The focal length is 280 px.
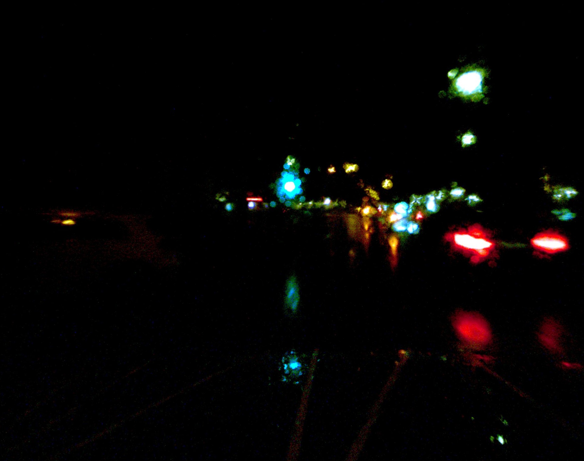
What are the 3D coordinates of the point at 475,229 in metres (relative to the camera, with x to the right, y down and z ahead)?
(3.19, -0.01, 4.53)

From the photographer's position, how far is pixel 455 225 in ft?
18.7

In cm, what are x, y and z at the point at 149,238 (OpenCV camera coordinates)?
(-214, 11, 445)

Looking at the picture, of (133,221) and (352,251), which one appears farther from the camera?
(352,251)

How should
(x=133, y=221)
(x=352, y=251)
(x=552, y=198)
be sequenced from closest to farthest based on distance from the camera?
(x=133, y=221)
(x=352, y=251)
(x=552, y=198)

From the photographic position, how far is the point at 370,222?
1014 inches

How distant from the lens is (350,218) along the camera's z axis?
28351 mm

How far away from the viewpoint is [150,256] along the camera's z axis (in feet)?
14.4

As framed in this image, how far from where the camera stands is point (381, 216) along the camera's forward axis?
2556 cm

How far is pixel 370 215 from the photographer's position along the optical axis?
1010 inches

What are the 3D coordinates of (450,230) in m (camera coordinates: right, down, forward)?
(3.42, 0.00, 5.64)

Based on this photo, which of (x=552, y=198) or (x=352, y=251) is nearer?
(x=352, y=251)

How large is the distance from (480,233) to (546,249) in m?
0.98

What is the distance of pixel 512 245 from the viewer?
4.19 m

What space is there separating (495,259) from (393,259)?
3885mm

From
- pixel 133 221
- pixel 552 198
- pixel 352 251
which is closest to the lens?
pixel 133 221

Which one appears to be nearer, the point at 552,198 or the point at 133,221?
the point at 133,221

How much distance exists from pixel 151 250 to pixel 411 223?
1344 centimetres

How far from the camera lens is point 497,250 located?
4.31m

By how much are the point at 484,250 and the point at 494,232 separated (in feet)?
1.25

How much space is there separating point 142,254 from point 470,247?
527 centimetres

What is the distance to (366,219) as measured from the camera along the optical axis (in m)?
25.8

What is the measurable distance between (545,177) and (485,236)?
97984 millimetres
